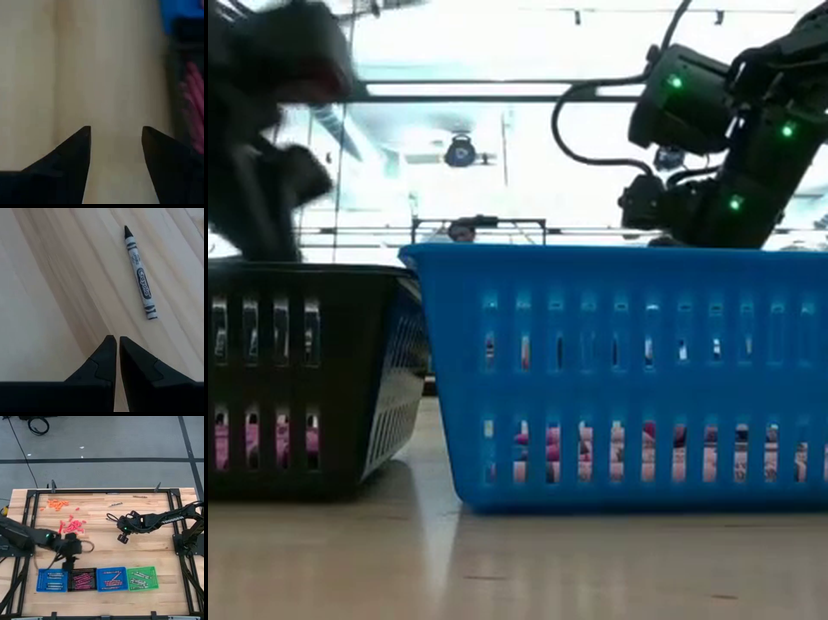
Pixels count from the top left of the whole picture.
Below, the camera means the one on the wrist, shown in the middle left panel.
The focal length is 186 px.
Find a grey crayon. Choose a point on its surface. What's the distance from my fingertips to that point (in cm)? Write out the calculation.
Where the fingertips would meet: pixel (120, 343), depth ≈ 10.9 cm
Grey crayon: pixel (139, 272), depth ≈ 16.5 cm
Ahead = object depth - fingertip depth = 16.5 - 10.9 = 5.6 cm
Right of the fingertips ≈ 2.3 cm
Down from the fingertips ≈ -5.3 cm
Straight-line distance = √(ahead² + right² + down²) = √(5.6² + 2.3² + (-5.3)²) = 8.0 cm
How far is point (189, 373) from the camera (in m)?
0.157
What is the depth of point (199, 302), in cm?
17.4
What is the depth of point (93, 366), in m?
0.067
